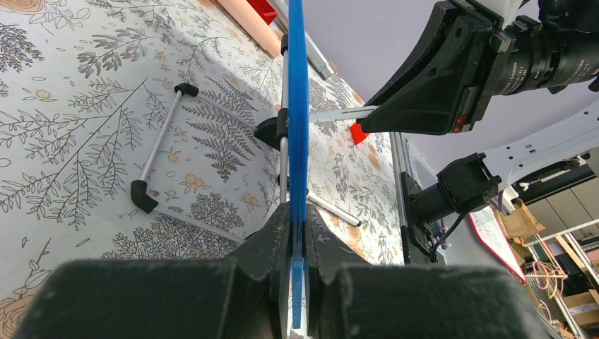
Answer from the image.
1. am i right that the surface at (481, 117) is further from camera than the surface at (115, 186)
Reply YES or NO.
YES
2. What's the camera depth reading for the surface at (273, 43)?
around 50.1 centimetres
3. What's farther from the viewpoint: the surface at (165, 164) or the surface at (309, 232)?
the surface at (165, 164)
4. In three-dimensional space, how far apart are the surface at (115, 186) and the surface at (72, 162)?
around 3.0 centimetres
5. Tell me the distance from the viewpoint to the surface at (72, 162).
around 20.2 centimetres
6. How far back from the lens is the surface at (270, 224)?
around 11.2 centimetres
